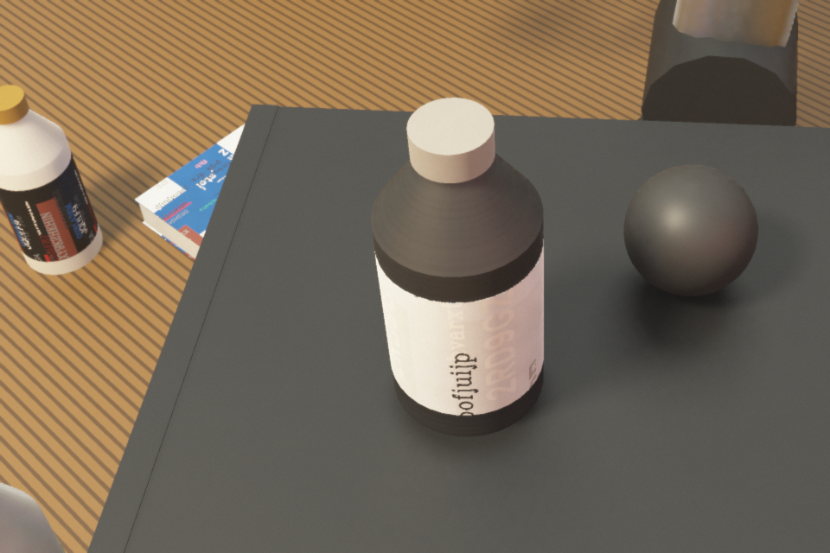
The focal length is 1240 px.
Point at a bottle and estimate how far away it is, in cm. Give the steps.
Pixel: (461, 275)
Edges: (377, 267), (543, 267)
Apparent size = 543 - 377 = 166 px
True size ~ 6.1 cm
Depth = focal length * true size / apparent size = 1240 * 6.1 / 166 = 45.6 cm
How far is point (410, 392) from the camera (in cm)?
50.1
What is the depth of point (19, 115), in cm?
91.2
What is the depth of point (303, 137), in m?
0.641
